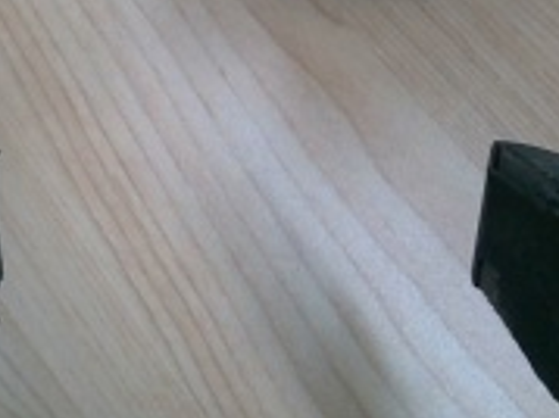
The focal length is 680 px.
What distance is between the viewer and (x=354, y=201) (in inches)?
6.59

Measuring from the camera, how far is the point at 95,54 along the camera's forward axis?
0.178 metres

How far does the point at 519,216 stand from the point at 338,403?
79 mm

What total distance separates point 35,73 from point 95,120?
0.91 inches

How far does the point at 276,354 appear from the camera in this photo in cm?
15.7

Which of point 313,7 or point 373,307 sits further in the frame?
point 313,7

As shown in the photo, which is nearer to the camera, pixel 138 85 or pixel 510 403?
pixel 510 403

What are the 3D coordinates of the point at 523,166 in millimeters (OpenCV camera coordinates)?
(30, -6, 90)

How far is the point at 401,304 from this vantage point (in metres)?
0.161

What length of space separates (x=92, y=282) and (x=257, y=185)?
0.046 m

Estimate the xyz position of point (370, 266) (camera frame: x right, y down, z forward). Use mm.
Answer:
(20, 13, 163)

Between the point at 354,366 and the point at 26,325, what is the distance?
2.99 inches

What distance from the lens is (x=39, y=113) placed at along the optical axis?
0.567 ft

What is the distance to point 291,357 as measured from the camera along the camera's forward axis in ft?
0.515

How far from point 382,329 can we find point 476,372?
2.1cm

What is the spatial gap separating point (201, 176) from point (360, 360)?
0.057 meters

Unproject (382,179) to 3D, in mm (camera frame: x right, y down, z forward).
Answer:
(24, -7, 169)

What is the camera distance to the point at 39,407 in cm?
15.2

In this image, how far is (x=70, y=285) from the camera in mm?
160

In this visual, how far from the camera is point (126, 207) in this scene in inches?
6.54

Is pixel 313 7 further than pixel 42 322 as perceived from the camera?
Yes
